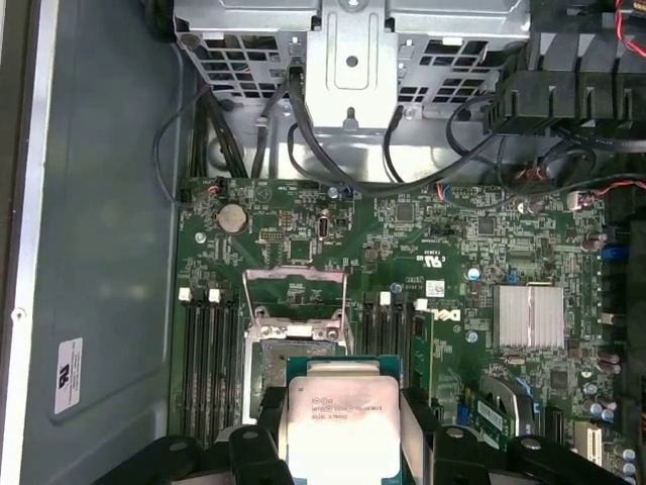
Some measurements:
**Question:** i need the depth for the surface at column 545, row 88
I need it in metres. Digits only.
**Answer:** 0.213

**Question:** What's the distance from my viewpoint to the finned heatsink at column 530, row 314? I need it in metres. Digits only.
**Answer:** 0.269

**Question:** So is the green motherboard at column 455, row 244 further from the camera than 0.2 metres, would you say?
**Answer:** Yes.

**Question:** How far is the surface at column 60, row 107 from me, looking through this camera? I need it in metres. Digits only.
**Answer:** 0.163

